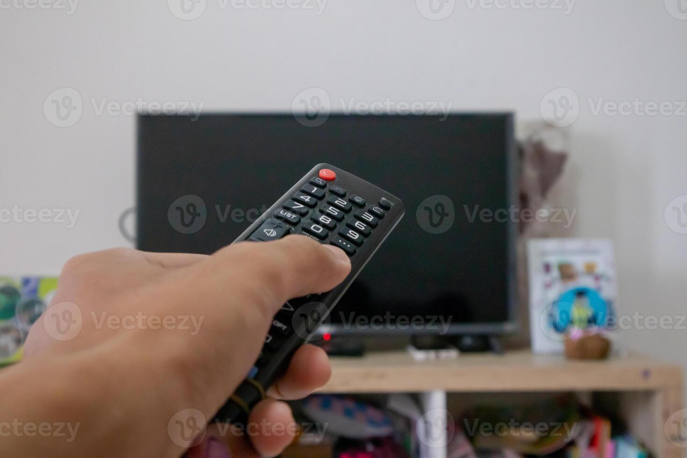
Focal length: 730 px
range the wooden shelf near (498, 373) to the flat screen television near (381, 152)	49 cm
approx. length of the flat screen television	77 cm
